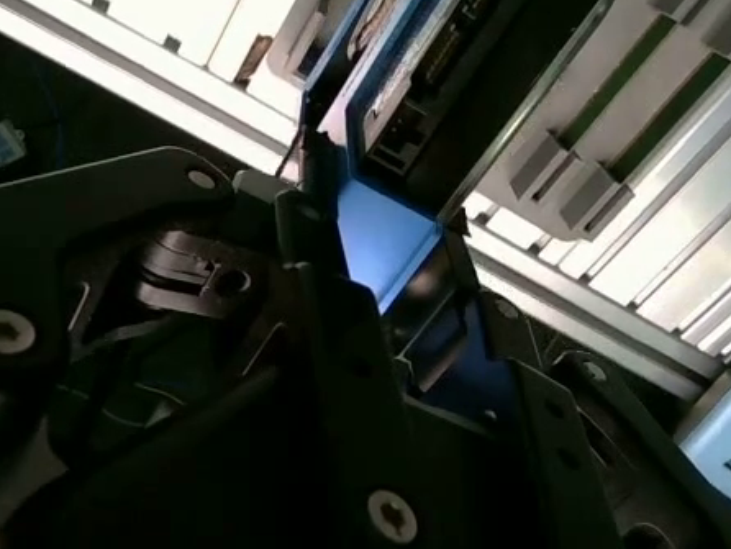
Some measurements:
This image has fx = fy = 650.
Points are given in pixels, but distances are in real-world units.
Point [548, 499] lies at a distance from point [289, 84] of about 29.1cm.
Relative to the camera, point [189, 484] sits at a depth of 6.6cm.
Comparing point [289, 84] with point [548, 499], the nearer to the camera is point [548, 499].
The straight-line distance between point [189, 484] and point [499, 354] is 5.8cm.
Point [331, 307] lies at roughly 8.9cm from the camera.
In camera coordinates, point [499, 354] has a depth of 10.7cm.
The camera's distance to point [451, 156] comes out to 13.1cm.
